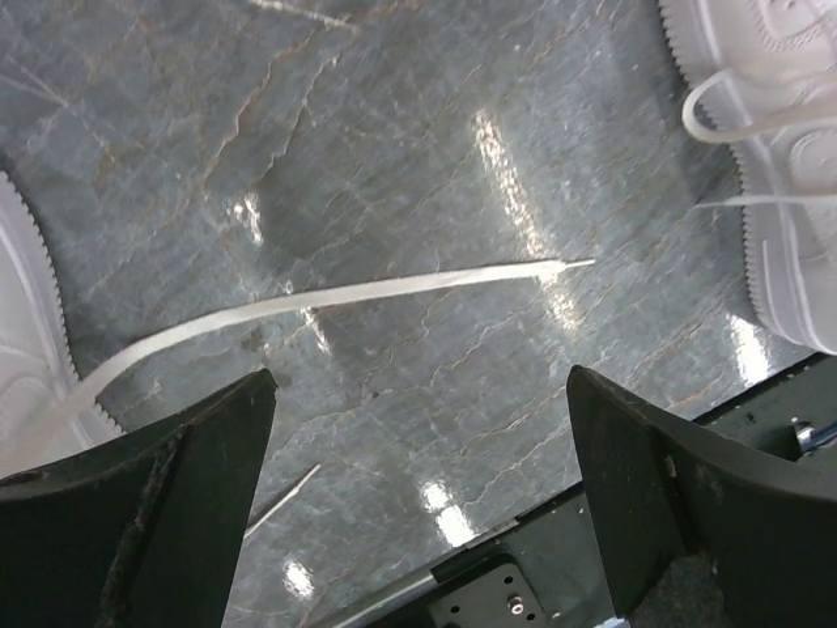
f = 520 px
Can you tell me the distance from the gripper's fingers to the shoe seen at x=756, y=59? 203 mm in a straight line.
